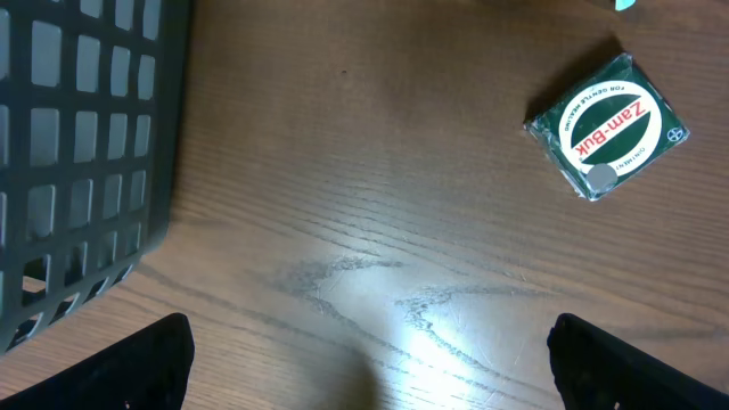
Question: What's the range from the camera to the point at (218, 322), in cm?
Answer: 31.1 cm.

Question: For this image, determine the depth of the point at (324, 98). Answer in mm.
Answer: 265 mm.

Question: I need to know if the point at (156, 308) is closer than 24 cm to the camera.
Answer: No.

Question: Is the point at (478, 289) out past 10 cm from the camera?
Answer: Yes.

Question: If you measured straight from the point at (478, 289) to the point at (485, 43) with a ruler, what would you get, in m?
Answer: 0.170 m.

